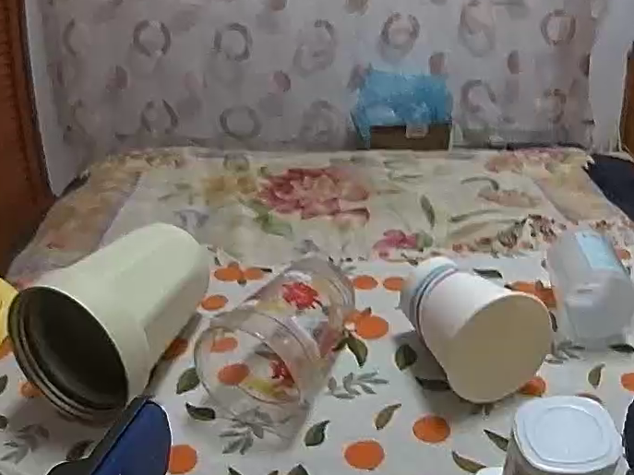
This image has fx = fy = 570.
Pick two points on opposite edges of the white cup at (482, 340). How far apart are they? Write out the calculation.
Real span ≈ 9.5 cm
Edge pixels: (401, 300), (538, 368)
Apparent span = √((538 - 401)² + (368 - 300)²) = 153 px
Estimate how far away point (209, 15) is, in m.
1.955
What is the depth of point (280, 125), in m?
2.193
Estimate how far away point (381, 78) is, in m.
2.144
